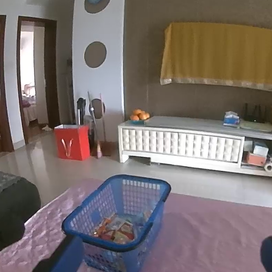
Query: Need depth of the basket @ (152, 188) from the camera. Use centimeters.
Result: Approximately 56.0 cm.
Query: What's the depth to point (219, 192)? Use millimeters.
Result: Approximately 1488 mm.
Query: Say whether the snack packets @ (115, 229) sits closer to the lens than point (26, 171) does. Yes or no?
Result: Yes.
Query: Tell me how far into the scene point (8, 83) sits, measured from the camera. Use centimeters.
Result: Approximately 264.6 cm.
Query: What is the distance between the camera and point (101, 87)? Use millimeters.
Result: Approximately 2374 mm.
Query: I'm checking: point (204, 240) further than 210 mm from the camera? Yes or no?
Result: Yes.
